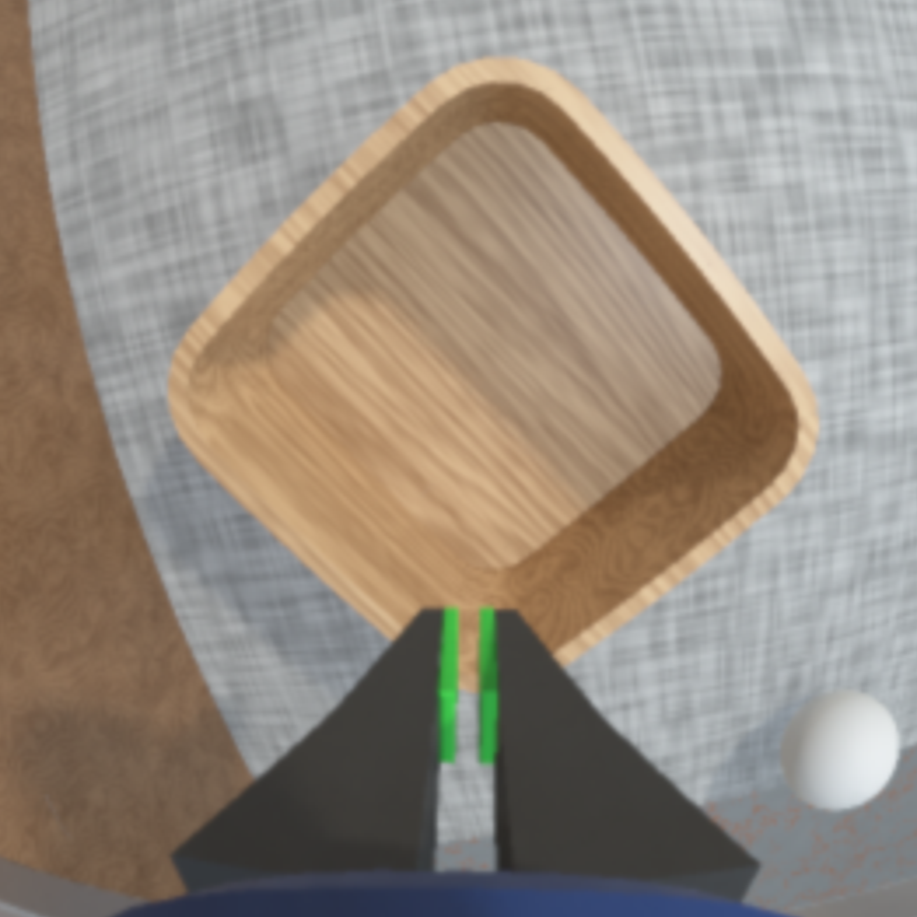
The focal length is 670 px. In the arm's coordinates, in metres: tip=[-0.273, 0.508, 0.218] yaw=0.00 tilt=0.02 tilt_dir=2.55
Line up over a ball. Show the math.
Ball: pixel (838, 750)
Spot straight below the gripper: (482, 385)
Error right in the image ≈ 0.179 m
Error up in the image ≈ -0.163 m
Image right, in the arm's axes = (cos(yaw), sin(yaw)) = (cos(0.00), sin(0.00)) = (1.000, 0.000)
Image up, in the arm's axes = (-sin(yaw), cos(yaw)) = (0.000, 1.000)
Move = error right · image right + error up · image up = 0.179 · (1.000, 0.000) + (-0.163) · (0.000, 1.000) = (0.179, -0.163) m
Target = tip + move = (-0.273, 0.508) + (0.179, -0.163) = (-0.094, 0.345) m
Length of the move = √(0.179² + (-0.163)²) = 0.242 m
Already lined up (within 0.02 m)? 0.242 ≥ 0.02, so no
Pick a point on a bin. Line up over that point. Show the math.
Bin: pixel (495, 372)
Spot straight below the gripper: (482, 385)
Error right in the image ≈ 0.005 m
Error up in the image ≈ 0.005 m
Image right, in the arm's axes = (cos(yaw), sin(yaw)) = (cos(0.00), sin(0.00)) = (1.000, 0.000)
Image up, in the arm's axes = (-sin(yaw), cos(yaw)) = (0.000, 1.000)
Move = error right · image right + error up · image up = 0.005 · (1.000, 0.000) + 0.005 · (0.000, 1.000) = (0.005, 0.005) m
Target = tip + move = (-0.273, 0.508) + (0.005, 0.005) = (-0.268, 0.513) m
Length of the move = √(0.005² + 0.005²) = 0.007 m
Already lined up (within 0.02 m)? 0.007 < 0.02, so yes
